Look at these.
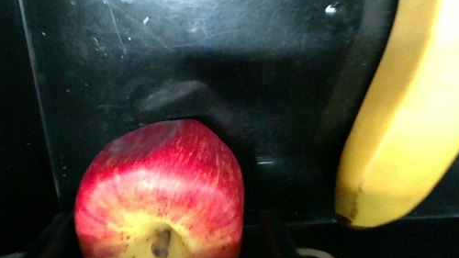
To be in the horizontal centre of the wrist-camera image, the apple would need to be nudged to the right.
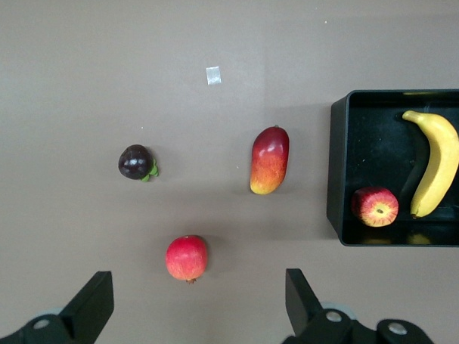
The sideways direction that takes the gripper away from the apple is left.
